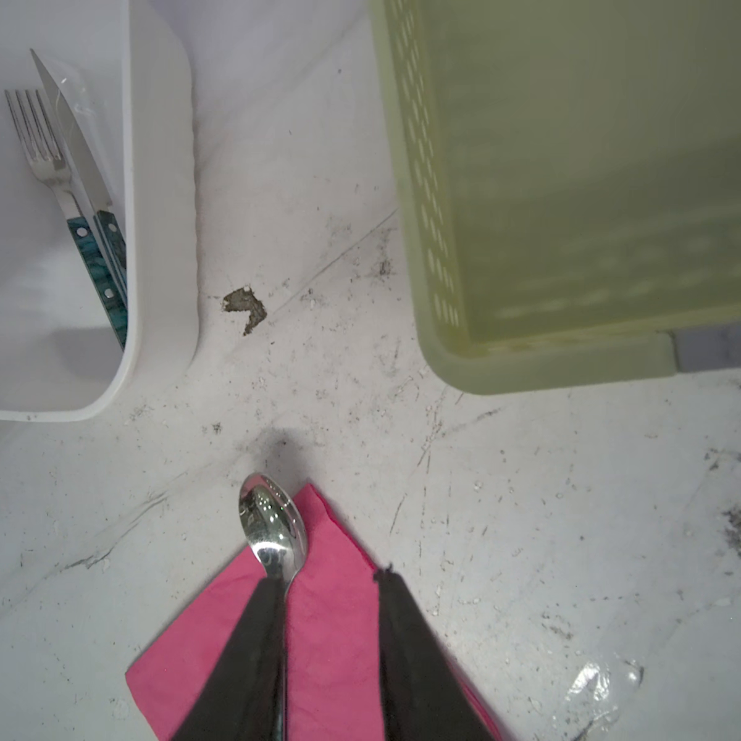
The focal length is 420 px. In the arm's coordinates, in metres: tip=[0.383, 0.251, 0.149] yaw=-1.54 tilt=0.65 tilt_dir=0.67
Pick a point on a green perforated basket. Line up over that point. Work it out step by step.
Green perforated basket: pixel (638, 192)
Going straight down, the gripper lands at: (425, 473)
Offset right in the image ≈ 0.093 m
Offset up in the image ≈ 0.120 m
Image right, in the arm's axes = (cos(yaw), sin(yaw)) = (cos(-1.54), sin(-1.54)) = (0.031, -1.000)
Image up, in the arm's axes = (-sin(yaw), cos(yaw)) = (1.000, 0.031)
Move = offset right × image right + offset up × image up = 0.093 × (0.031, -1.000) + 0.120 × (1.000, 0.031) = (0.123, -0.089) m
Goal = tip + move = (0.383, 0.251) + (0.123, -0.089) = (0.506, 0.162) m
Length of the move = √(0.123² + (-0.089)²) = 0.152 m
Lined up to begin with (within 0.02 m)? 0.152 ≥ 0.02, so no
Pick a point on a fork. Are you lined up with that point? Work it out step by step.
Fork: pixel (39, 144)
Going straight down, the gripper lands at: (425, 473)
Offset right in the image ≈ -0.273 m
Offset up in the image ≈ 0.208 m
Image right, in the arm's axes = (cos(yaw), sin(yaw)) = (cos(-1.54), sin(-1.54)) = (0.031, -1.000)
Image up, in the arm's axes = (-sin(yaw), cos(yaw)) = (1.000, 0.031)
Move = offset right × image right + offset up × image up = -0.273 × (0.031, -1.000) + 0.208 × (1.000, 0.031) = (0.200, 0.279) m
Goal = tip + move = (0.383, 0.251) + (0.200, 0.279) = (0.583, 0.530) m
Length of the move = √(0.200² + 0.279²) = 0.343 m
Lined up (within 0.02 m)? 0.343 ≥ 0.02, so no
